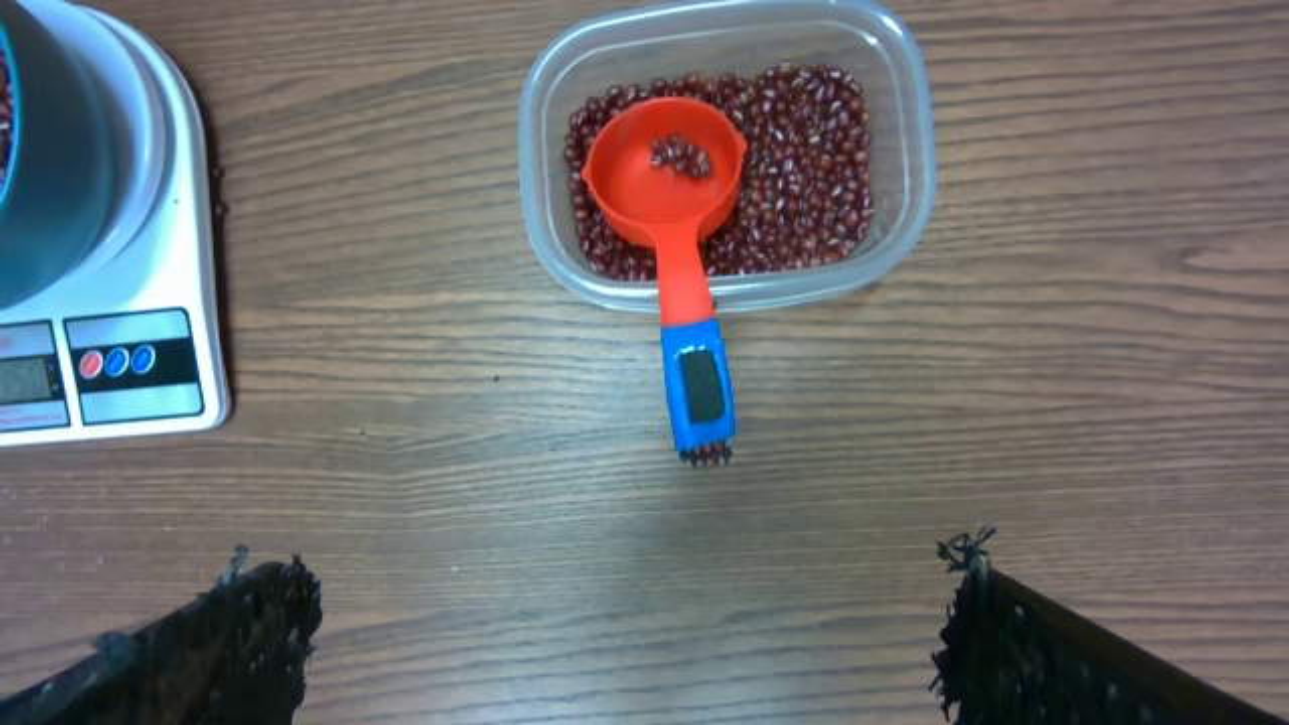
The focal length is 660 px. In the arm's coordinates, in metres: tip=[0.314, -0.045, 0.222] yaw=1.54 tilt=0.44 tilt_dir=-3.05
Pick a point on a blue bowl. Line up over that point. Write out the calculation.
Blue bowl: at (61, 180)
Spot straight below the gripper: (669, 434)
Offset right in the image ~ -0.246 m
Offset up in the image ~ 0.108 m
Image right, in the arm's axes = (cos(yaw), sin(yaw)) = (cos(1.54), sin(1.54)) = (0.031, 1.000)
Image up, in the arm's axes = (-sin(yaw), cos(yaw)) = (-1.000, 0.031)
Move = offset right * image right + offset up * image up = -0.246 * (0.031, 1.000) + 0.108 * (-1.000, 0.031) = (-0.116, -0.243) m
Goal = tip + move = (0.314, -0.045) + (-0.116, -0.243) = (0.198, -0.288) m
Distance to move = sqrt((-0.116)**2 + (-0.243)**2) = 0.269 m
Already lined up (within 0.02 m)? 0.269 >= 0.02, so no
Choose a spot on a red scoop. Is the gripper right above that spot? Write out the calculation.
Red scoop: at (629, 190)
Spot straight below the gripper: (669, 434)
Offset right in the image ~ -0.017 m
Offset up in the image ~ 0.112 m
Image right, in the arm's axes = (cos(yaw), sin(yaw)) = (cos(1.54), sin(1.54)) = (0.031, 1.000)
Image up, in the arm's axes = (-sin(yaw), cos(yaw)) = (-1.000, 0.031)
Move = offset right * image right + offset up * image up = -0.017 * (0.031, 1.000) + 0.112 * (-1.000, 0.031) = (-0.113, -0.014) m
Goal = tip + move = (0.314, -0.045) + (-0.113, -0.014) = (0.201, -0.059) m
Distance to move = sqrt((-0.113)**2 + (-0.014)**2) = 0.114 m
Lined up (within 0.02 m)? 0.114 >= 0.02, so no
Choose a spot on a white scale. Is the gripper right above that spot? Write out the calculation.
White scale: at (109, 341)
Spot straight below the gripper: (669, 434)
Offset right in the image ~ -0.283 m
Offset up in the image ~ 0.045 m
Image right, in the arm's axes = (cos(yaw), sin(yaw)) = (cos(1.54), sin(1.54)) = (0.031, 1.000)
Image up, in the arm's axes = (-sin(yaw), cos(yaw)) = (-1.000, 0.031)
Move = offset right * image right + offset up * image up = -0.283 * (0.031, 1.000) + 0.045 * (-1.000, 0.031) = (-0.054, -0.282) m
Goal = tip + move = (0.314, -0.045) + (-0.054, -0.282) = (0.260, -0.327) m
Distance to move = sqrt((-0.054)**2 + (-0.282)**2) = 0.287 m
Lined up (within 0.02 m)? 0.287 >= 0.02, so no
